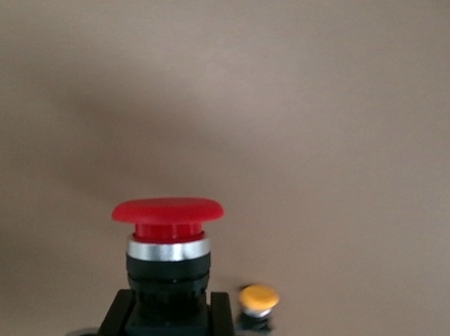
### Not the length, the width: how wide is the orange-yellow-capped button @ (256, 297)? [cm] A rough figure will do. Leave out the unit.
3

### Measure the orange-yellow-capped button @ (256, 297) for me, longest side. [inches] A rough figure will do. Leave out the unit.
2

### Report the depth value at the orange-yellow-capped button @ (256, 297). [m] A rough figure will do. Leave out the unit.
0.43

